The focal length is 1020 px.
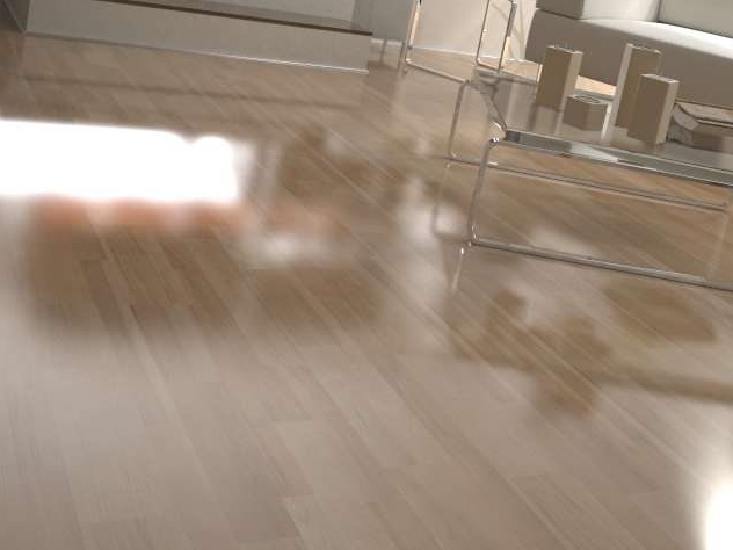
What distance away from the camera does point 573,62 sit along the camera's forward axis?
7.40 feet

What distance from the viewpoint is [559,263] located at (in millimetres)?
2064

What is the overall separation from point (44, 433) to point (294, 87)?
216cm

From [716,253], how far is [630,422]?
3.30 ft

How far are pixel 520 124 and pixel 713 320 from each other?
1.72 ft

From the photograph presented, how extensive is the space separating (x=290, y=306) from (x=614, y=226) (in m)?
1.05

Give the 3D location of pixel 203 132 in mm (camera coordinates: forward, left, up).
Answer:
(2490, 399, 344)

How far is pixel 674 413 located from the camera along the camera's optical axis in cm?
153

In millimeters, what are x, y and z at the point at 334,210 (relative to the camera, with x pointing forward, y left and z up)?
(2114, 66, 132)

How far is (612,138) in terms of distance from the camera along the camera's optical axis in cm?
209

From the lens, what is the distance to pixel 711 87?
308 cm

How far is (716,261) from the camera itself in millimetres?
2283

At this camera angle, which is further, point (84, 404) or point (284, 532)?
point (84, 404)

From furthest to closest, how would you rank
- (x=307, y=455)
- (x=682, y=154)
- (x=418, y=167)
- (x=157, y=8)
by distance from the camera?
(x=157, y=8) > (x=418, y=167) > (x=682, y=154) > (x=307, y=455)

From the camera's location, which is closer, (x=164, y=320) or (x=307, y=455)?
(x=307, y=455)

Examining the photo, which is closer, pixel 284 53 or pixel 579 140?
pixel 579 140

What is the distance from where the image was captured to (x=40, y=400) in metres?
1.25

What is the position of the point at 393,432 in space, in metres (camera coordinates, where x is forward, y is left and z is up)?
(1.33, -0.04, -0.19)

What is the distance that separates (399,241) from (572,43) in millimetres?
1658

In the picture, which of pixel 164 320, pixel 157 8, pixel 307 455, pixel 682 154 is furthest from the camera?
pixel 157 8

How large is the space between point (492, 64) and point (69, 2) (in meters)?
2.05

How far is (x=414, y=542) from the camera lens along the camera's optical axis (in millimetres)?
1133

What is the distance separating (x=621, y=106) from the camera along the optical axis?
2.21 m
